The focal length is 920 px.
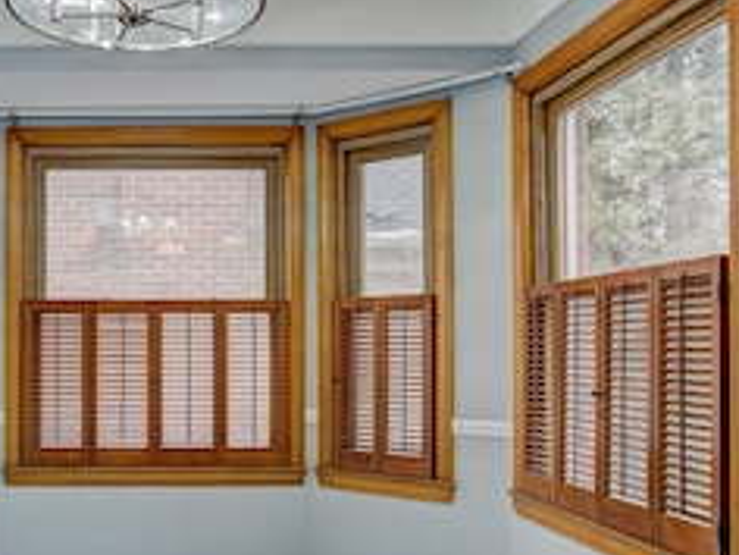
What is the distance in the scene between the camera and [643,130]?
2.95m

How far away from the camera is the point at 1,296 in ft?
12.2

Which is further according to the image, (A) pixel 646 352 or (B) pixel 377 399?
(B) pixel 377 399

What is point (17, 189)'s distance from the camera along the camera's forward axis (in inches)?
148

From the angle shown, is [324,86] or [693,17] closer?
[693,17]

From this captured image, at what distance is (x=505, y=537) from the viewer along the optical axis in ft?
11.6

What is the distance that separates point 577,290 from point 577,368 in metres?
0.25

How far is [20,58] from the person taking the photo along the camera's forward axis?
10.8 feet

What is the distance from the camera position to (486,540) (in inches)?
141

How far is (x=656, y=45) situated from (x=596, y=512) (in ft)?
4.42

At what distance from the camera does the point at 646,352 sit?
268cm

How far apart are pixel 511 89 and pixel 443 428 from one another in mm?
1295

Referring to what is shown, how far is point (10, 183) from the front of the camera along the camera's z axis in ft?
12.3

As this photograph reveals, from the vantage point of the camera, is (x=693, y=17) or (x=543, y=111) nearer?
(x=693, y=17)

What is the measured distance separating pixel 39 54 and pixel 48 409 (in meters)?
1.50

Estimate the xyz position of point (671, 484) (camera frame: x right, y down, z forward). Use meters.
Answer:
(0.74, 0.54, 2.54)

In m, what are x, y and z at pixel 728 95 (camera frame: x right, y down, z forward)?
(0.83, -0.43, 2.50)

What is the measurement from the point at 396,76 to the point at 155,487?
197 centimetres

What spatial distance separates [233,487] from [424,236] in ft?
4.41

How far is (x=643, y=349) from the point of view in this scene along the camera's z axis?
106 inches

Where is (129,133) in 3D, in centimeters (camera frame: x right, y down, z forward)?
(-105, -63, 390)
